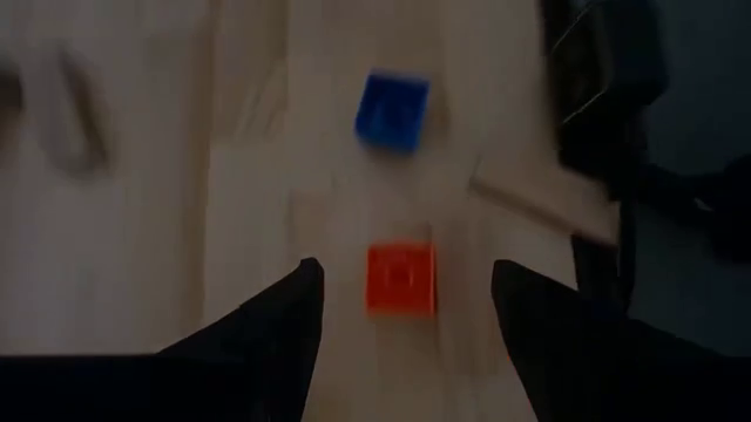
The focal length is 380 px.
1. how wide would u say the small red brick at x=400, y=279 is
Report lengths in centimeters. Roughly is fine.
3 cm
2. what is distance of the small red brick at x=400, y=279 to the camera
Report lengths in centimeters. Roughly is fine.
18 cm
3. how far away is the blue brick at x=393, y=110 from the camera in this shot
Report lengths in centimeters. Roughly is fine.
19 cm
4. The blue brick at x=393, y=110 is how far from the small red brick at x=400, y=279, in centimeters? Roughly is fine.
8 cm
